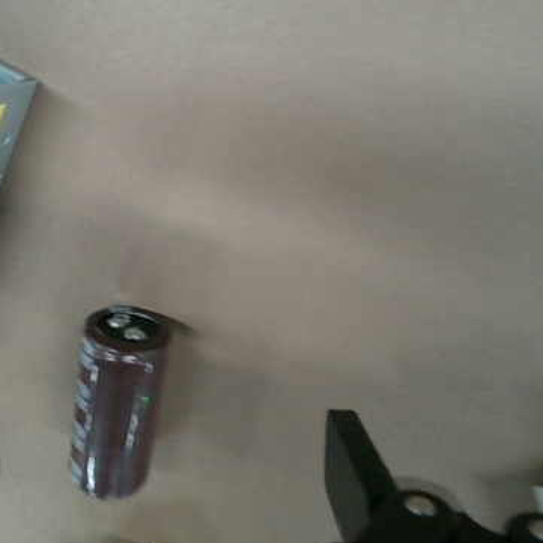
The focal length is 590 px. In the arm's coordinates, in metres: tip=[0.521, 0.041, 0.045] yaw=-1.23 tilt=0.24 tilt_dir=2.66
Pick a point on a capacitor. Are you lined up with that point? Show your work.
Capacitor: at (124, 337)
Where the gripper would land: (193, 358)
Gap right in the picture ≈ -0.020 m
Gap up in the picture ≈ 0.017 m
Picture right, in the arm's axes = (cos(yaw), sin(yaw)) = (cos(-1.23), sin(-1.23)) = (0.334, -0.942)
Picture up, in the arm's axes = (-sin(yaw), cos(yaw)) = (0.942, 0.334)
Move = gap right · picture right + gap up · picture up = -0.020 · (0.334, -0.942) + 0.017 · (0.942, 0.334) = (0.009, 0.025) m
New position = tip + move = (0.521, 0.041) + (0.009, 0.025) = (0.530, 0.066) m
Length of the move = √(0.009² + 0.025²) = 0.027 m
Lined up (within 0.02 m)? 0.027 ≥ 0.02, so no
